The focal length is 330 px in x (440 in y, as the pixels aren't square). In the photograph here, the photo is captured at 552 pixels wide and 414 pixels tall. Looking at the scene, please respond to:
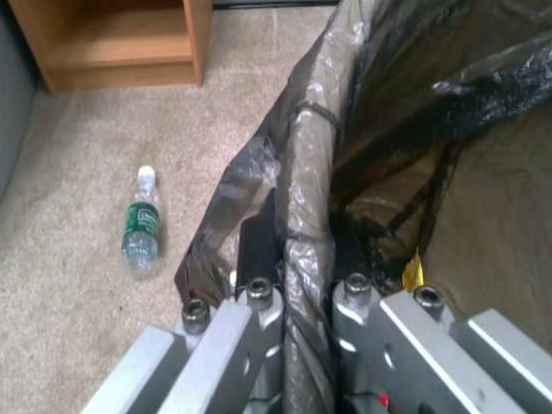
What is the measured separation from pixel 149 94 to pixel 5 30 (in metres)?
0.311

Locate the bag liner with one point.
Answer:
[305, 175]

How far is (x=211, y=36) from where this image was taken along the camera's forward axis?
95.6 centimetres

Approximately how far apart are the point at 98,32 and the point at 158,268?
585 millimetres

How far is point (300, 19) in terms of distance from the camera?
1014 mm

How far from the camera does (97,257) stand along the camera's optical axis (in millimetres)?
567

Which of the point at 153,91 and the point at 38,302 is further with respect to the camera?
the point at 153,91

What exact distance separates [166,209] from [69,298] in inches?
7.70

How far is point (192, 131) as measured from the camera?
2.441ft

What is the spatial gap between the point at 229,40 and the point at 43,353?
28.85 inches

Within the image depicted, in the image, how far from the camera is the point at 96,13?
904 mm

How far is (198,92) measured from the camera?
0.818 metres

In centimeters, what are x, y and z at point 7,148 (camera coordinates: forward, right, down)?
(66.2, -55.8, -9.1)

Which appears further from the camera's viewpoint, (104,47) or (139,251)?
(104,47)

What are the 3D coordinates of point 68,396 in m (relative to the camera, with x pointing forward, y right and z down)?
(0.449, -0.286, 0.196)

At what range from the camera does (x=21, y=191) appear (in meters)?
0.639

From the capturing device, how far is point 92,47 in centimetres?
81.7
